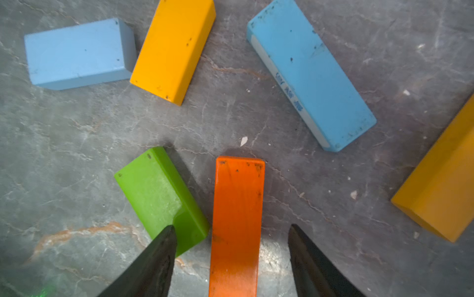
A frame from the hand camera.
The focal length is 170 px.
> What lateral offset do the fingertips have to make up to be aligned with the yellow block at (183, 19)?
A) left 3 cm
B) right 3 cm
A
> whats the distance to the orange block at (239, 172) from the gripper fingers
A) 4 cm
B) 2 cm
A
> What translation, sideways and vertical only, points the jaws at the blue block at (88, 54)?
A) right 9 cm; up 9 cm
B) left 9 cm; up 9 cm
C) left 9 cm; down 9 cm
D) right 9 cm; down 9 cm
B
> Figure out the distance from the fingertips to the green block at (150, 182).
A) 6 cm
B) 3 cm
C) 4 cm
A
> remaining gripper advance to the blue block at (88, 54)?
A) 5 cm
B) 2 cm
A
